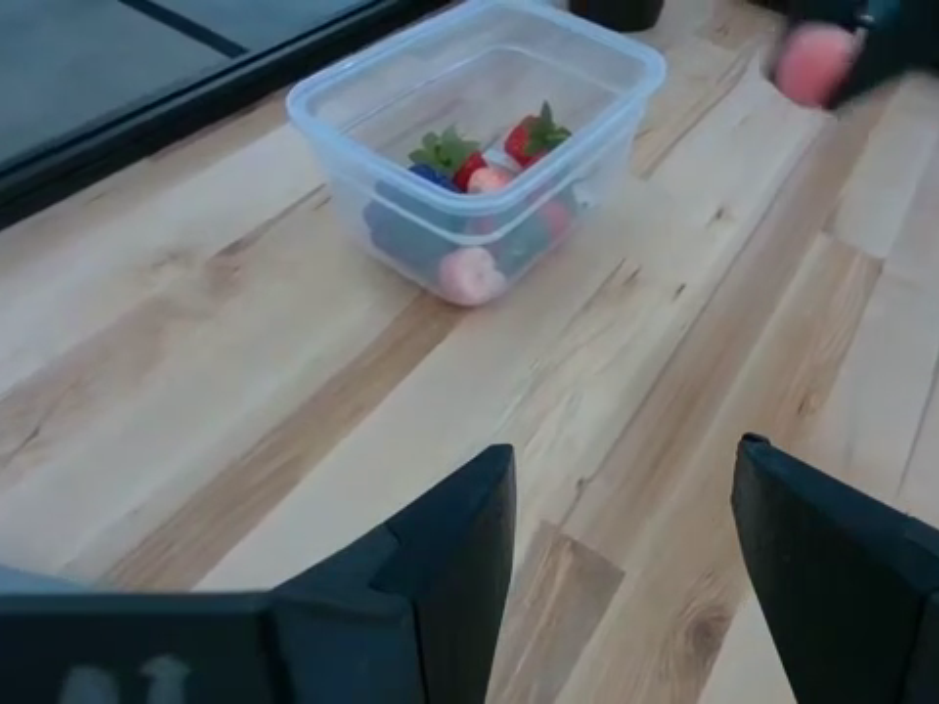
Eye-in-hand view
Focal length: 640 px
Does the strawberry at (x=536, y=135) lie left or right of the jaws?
Left.
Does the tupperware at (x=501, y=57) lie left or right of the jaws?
Left.
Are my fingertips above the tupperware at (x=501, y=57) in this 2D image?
No.
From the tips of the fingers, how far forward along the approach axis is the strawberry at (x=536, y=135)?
12 in.
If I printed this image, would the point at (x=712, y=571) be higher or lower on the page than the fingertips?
Lower.
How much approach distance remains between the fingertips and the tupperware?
13 in.
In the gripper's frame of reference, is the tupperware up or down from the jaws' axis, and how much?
4 in up.
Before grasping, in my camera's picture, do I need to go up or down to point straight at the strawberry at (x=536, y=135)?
Up.
